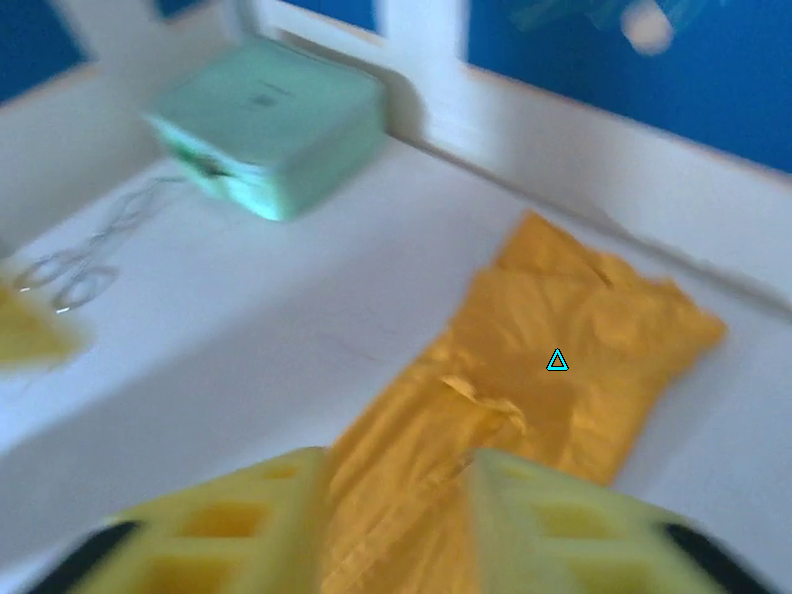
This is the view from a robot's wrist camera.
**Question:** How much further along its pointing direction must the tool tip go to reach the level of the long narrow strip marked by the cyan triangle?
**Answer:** About 326 millimeters, forward only.

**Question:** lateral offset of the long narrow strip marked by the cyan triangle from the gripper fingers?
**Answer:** Something like 154 millimeters right.

